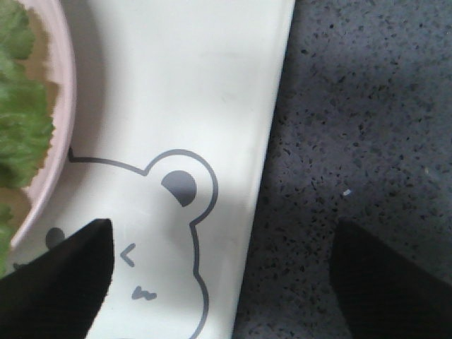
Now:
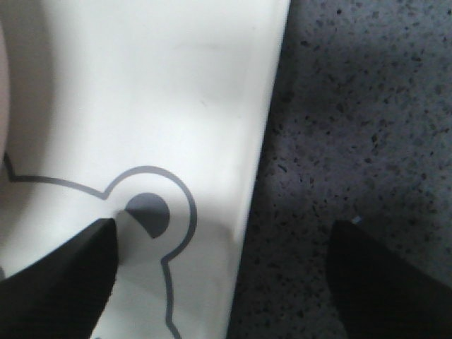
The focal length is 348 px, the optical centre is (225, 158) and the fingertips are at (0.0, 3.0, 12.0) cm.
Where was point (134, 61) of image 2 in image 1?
[168, 67]
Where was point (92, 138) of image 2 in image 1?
[135, 127]
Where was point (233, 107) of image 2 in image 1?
[247, 102]
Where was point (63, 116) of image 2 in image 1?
[111, 111]
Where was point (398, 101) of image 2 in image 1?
[380, 97]
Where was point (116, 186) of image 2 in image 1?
[154, 165]
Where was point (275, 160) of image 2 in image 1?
[281, 145]
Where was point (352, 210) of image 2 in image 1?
[344, 184]
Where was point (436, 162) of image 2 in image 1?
[412, 146]
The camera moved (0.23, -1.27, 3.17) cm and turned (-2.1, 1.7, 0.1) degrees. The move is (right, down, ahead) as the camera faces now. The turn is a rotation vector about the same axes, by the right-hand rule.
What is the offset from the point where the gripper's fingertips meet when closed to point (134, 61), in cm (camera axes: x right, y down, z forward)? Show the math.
In image 1: (168, 67)
Lens distortion: small
Corrected for the turn = (168, 67) rotated by (2.1, -1.7, -0.1) degrees = (157, 53)
Disparity in x = 157 - 134 = 23 px
Pixels from centre = 157 - 225 = -68 px
Depth = (focal length * move right - pixels from centre * move ahead) / disparity = (348 * 0.23 - (-68) * 3.17) / 23 = (80.04 - (-215.56)) / 23 = 295.6 / 23 = 12.9 cm
Right of the camera = (x - centre x) * depth / focal length = (134 - 225) * 12.9 / 348 = -3.4 cm
Down from the camera = (y - centre y) * depth / focal length = (61 - 158) * 12.9 / 348 = -3.6 cm
Offset = (right, down, depth) - fingertips = (-3.4, -3.6, 12.9) - (0.0, 3.0, 12.0) = (-3.4, -6.6, 0.9) cm
Between the fingers? no
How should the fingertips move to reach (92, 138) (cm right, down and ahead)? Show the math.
In image 1: (135, 127)
Lens distortion: small
Corrected for the turn = (135, 127) rotated by (2.1, -1.7, -0.1) degrees = (123, 114)
Disparity in x = 123 - 92 = 31 px
Pixels from centre = 123 - 225 = -102 px
Depth = (focal length * move right - pixels from centre * move ahead) / disparity = (348 * 0.23 - (-102) * 3.17) / 31 = (80.04 - (-323.34)) / 31 = 403.38 / 31 = 13.0 cm
Right of the camera = (x - centre x) * depth / focal length = (92 - 225) * 13.0 / 348 = -5.0 cm
Down from the camera = (y - centre y) * depth / focal length = (138 - 158) * 13.0 / 348 = -0.7 cm
Offset = (right, down, depth) - fingertips = (-5.0, -0.7, 13.0) - (0.0, 3.0, 12.0) = (-5.0, -3.7, 1.0) cm
Between the fingers? no
